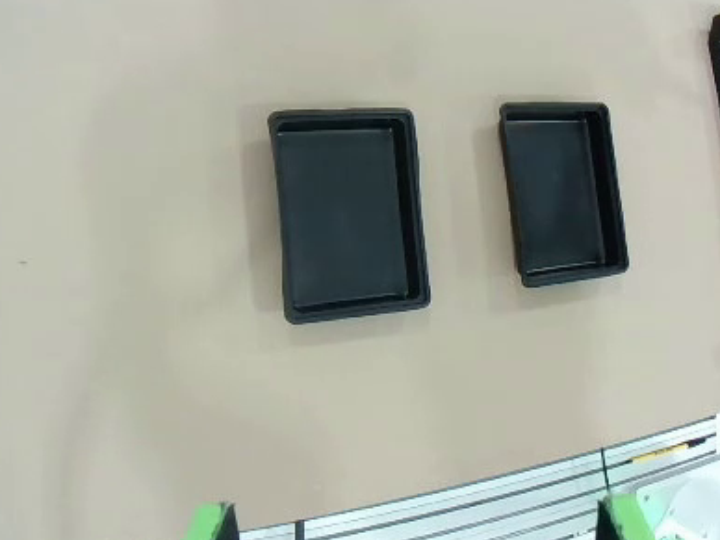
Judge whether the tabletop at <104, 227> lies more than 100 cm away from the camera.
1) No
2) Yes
1
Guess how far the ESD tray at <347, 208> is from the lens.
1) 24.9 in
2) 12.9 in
1
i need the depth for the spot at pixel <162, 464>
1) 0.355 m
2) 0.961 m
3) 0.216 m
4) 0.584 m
4
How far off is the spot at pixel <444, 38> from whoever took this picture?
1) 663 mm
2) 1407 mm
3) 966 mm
1
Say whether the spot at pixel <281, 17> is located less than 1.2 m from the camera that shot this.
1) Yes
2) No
1
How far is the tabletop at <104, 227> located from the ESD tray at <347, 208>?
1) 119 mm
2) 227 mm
2
